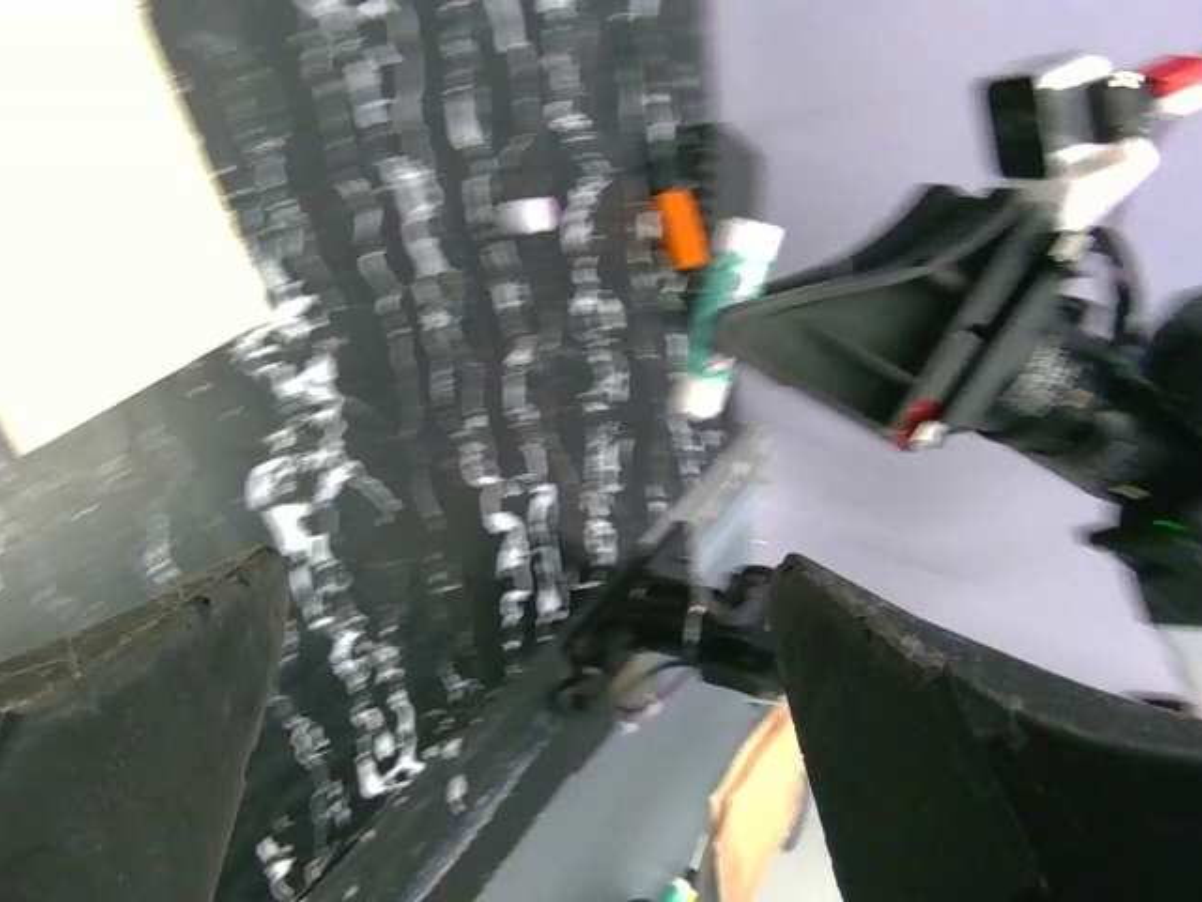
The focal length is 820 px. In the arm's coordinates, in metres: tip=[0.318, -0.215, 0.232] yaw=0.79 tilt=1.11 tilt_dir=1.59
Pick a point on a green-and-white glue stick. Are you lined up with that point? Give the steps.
Green-and-white glue stick: at (748, 239)
Spot straight below the gripper: (1, 440)
Gap right in the picture ≈ 0.186 m
Gap up in the picture ≈ 0.071 m
Picture right, in the arm's axes = (cos(yaw), sin(yaw)) = (cos(0.79), sin(0.79)) = (0.704, 0.710)
Picture up, in the arm's axes = (-sin(yaw), cos(yaw)) = (-0.710, 0.704)
Move = gap right · picture right + gap up · picture up = 0.186 · (0.704, 0.710) + 0.071 · (-0.710, 0.704) = (0.081, 0.182) m
Target = tip + move = (0.318, -0.215) + (0.081, 0.182) = (0.399, -0.033) m
Distance to move = √(0.081² + 0.182²) = 0.199 m
Lined up (within 0.02 m)? 0.199 ≥ 0.02, so no
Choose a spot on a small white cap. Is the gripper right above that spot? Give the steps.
Small white cap: at (526, 217)
Spot straight below the gripper: (1, 440)
Gap right in the picture ≈ 0.301 m
Gap up in the picture ≈ 0.100 m
Picture right, in the arm's axes = (cos(yaw), sin(yaw)) = (cos(0.79), sin(0.79)) = (0.704, 0.710)
Picture up, in the arm's axes = (-sin(yaw), cos(yaw)) = (-0.710, 0.704)
Move = gap right · picture right + gap up · picture up = 0.301 · (0.704, 0.710) + 0.100 · (-0.710, 0.704) = (0.141, 0.284) m
Target = tip + move = (0.318, -0.215) + (0.141, 0.284) = (0.459, 0.069) m
Distance to move = √(0.141² + 0.284²) = 0.317 m
Lined up (within 0.02 m)? 0.317 ≥ 0.02, so no
